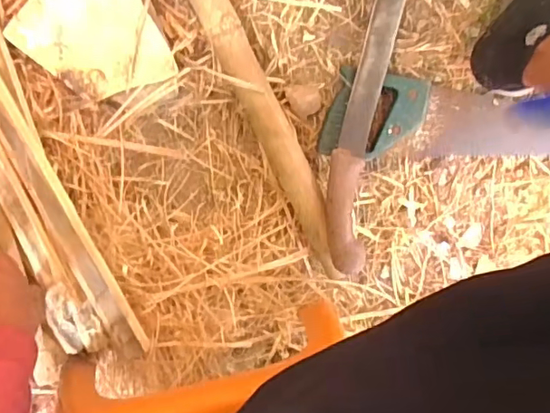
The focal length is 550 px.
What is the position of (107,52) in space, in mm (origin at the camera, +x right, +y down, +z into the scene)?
(-177, -163, 573)

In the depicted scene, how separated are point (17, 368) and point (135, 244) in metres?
0.232

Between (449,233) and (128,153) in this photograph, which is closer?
(128,153)

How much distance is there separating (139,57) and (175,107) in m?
0.070

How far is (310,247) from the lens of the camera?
2.134 ft

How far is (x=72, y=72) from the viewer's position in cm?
57.4

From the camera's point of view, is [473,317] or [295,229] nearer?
[473,317]

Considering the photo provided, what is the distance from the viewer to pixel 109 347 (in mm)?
574

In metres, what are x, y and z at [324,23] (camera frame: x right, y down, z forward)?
(0.058, -0.213, 0.626)

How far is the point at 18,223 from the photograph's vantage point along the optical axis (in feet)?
1.817

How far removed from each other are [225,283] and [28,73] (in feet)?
1.023

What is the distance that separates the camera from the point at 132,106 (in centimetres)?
58.9

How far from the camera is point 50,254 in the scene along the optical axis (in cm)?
55.5

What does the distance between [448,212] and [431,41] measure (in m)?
0.210

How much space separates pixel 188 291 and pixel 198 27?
0.947 feet

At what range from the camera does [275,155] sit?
60.6 centimetres

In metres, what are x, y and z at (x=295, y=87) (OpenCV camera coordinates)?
(0.024, -0.136, 0.617)

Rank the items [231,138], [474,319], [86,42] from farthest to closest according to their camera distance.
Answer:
[231,138] → [86,42] → [474,319]

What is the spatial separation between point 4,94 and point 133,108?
127 millimetres

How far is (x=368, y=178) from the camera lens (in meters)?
0.655

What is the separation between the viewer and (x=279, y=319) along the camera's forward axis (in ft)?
2.083

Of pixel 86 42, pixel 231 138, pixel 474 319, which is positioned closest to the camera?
pixel 474 319

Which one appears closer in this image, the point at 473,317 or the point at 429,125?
the point at 473,317
